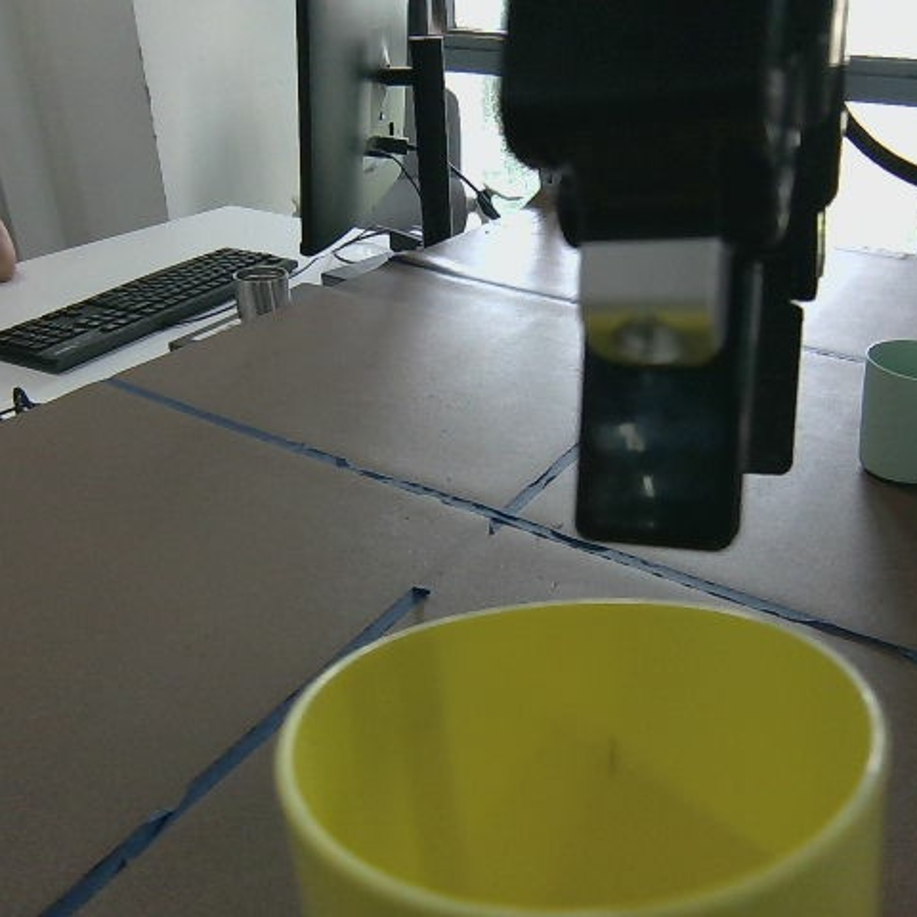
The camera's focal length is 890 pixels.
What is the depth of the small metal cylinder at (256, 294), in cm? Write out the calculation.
Actual span ≈ 5.2 cm
Opposite edges: (237, 294), (289, 294)
Span in pixels = 289 - 237 = 52 px
Distance from the camera = focal length · actual span / span in pixels = 890 · 5.2 / 52 = 89.0 cm
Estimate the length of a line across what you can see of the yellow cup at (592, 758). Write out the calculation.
Actual span ≈ 6.9 cm
Opposite edges: (276, 758), (887, 758)
Span in pixels = 887 - 276 = 611 px
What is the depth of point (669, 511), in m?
0.146
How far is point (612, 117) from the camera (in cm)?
12.3
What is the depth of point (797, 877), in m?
0.087
